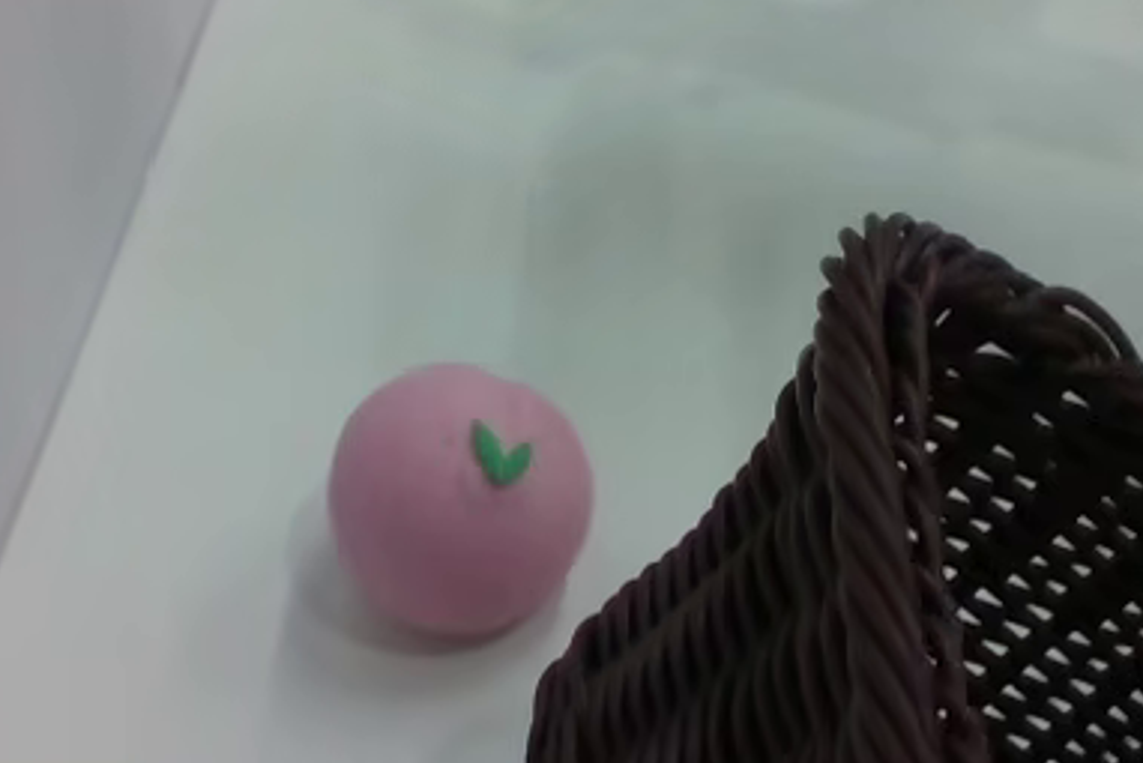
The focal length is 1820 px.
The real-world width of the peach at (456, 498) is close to 2.4 inches.
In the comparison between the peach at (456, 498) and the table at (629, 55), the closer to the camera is the peach.
